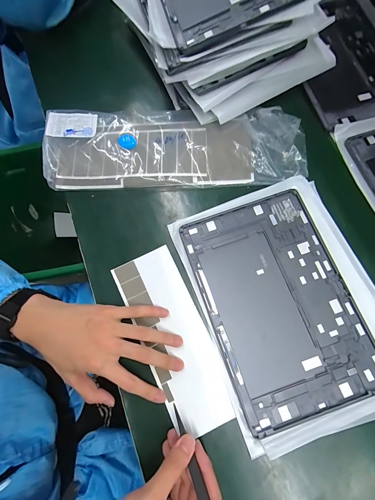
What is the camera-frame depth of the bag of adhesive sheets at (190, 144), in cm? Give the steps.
Edges: (42, 151), (305, 147)
Real span across the view ≈ 37.3 cm
Span in pixels = √((305 - 42)² + (151 - 147)²) = 263 px
Focal length ≈ 260 px
Depth = focal length × real span / span in pixels = 260 × 37.3 / 263 = 36.9 cm
